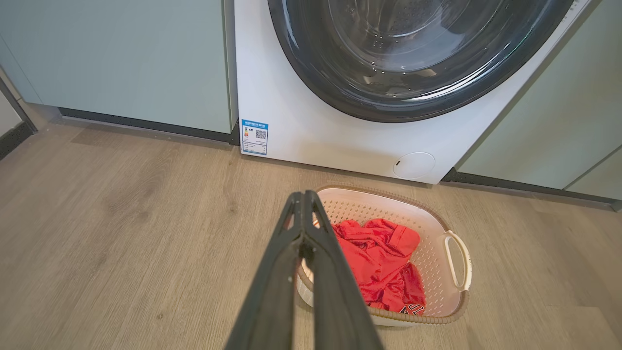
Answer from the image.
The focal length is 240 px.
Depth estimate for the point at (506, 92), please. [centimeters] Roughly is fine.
50
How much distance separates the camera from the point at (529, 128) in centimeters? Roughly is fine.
58
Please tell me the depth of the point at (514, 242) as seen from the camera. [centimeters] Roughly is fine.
67
